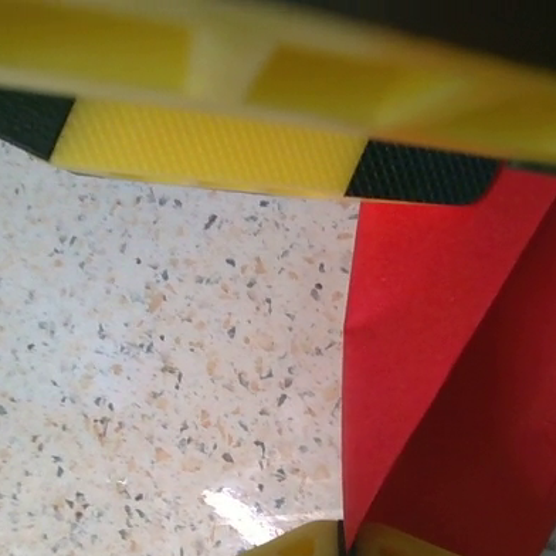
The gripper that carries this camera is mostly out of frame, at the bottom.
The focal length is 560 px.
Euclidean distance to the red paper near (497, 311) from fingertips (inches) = 2
